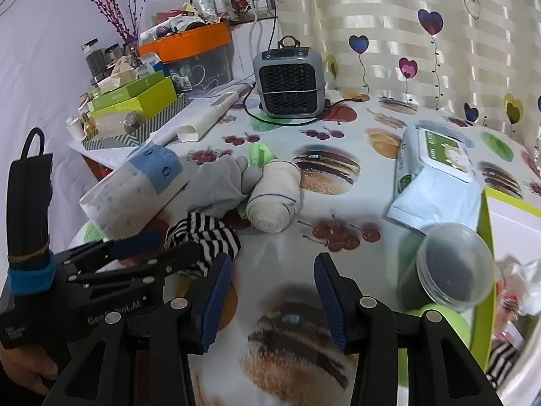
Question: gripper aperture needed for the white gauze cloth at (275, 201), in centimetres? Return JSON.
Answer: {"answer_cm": 5.1}

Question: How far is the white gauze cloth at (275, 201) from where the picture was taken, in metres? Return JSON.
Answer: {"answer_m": 0.211}

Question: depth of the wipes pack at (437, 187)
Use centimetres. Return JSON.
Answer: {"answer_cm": 17.0}

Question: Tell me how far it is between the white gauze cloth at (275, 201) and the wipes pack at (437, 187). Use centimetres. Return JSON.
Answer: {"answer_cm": 15.4}

